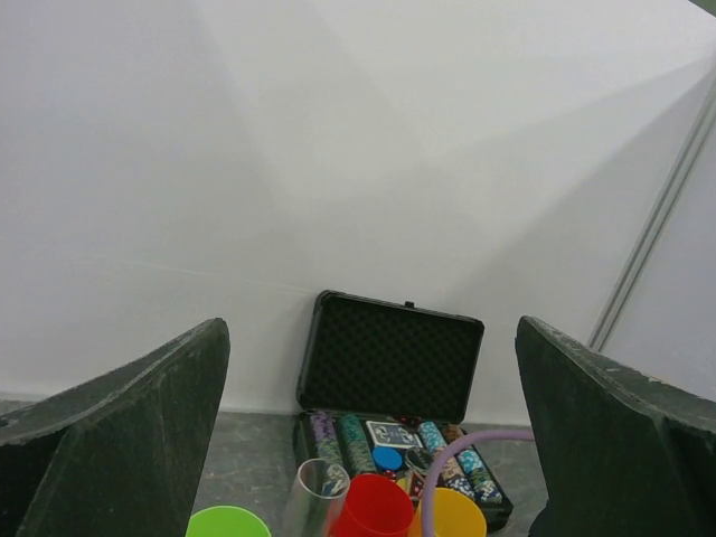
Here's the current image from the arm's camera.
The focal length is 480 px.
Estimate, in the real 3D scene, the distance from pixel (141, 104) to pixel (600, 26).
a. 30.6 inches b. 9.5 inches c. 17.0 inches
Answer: a
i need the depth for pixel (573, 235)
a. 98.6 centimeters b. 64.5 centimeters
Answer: a
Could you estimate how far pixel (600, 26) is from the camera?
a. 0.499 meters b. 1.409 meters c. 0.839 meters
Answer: c
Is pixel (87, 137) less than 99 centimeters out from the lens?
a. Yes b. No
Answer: a
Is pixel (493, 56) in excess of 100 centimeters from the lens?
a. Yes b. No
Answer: b
